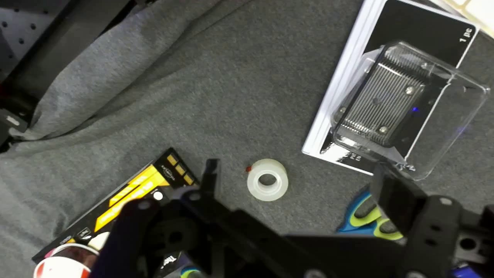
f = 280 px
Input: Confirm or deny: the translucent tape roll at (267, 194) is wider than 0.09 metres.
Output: Nope.
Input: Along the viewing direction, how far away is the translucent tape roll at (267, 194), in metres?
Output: Approx. 0.381 metres.
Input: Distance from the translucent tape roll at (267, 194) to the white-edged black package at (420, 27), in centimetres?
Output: Approx. 26.4 centimetres.
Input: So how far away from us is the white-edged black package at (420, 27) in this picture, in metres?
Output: Approx. 0.310 metres.
